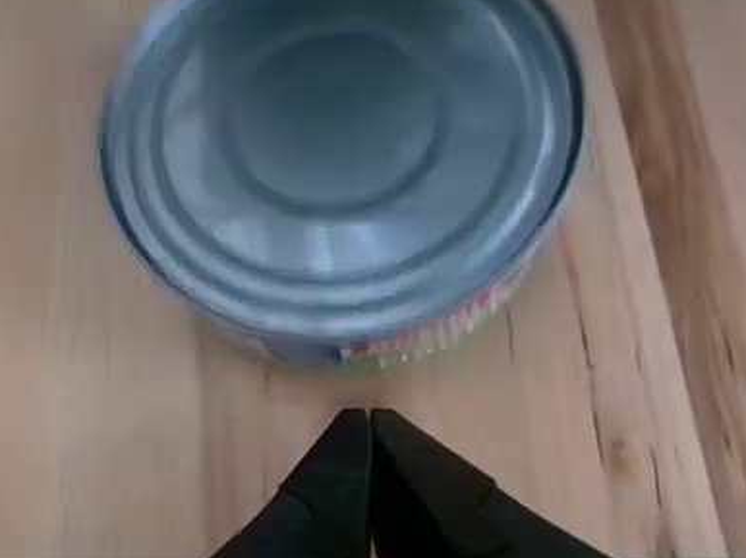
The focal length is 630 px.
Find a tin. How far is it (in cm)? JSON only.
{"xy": [343, 155], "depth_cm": 10.7}
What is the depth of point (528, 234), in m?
0.099
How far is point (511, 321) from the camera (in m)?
0.127
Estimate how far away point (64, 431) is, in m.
0.131
